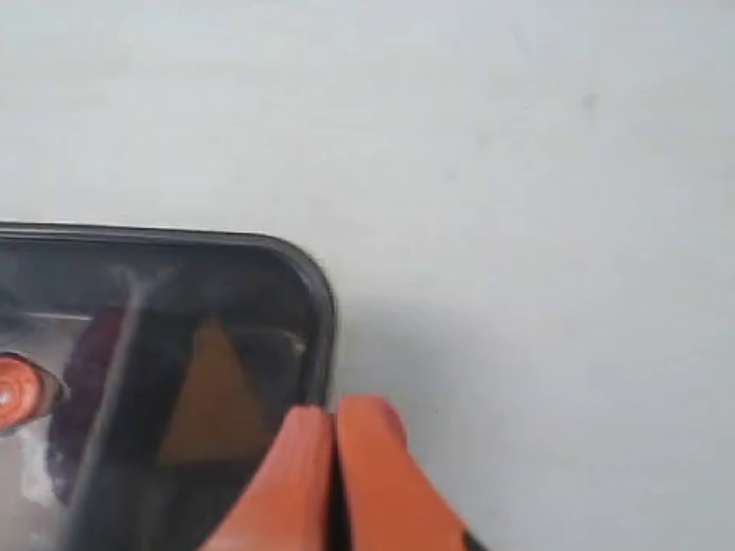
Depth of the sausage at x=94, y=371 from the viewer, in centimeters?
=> ~34.9 cm
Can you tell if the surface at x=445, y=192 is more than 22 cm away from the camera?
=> yep
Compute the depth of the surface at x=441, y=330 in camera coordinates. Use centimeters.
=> ~37.8 cm
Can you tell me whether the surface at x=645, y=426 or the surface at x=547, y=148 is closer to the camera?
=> the surface at x=645, y=426
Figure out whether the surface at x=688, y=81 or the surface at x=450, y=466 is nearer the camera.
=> the surface at x=450, y=466
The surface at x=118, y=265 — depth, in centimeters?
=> ~35.1 cm
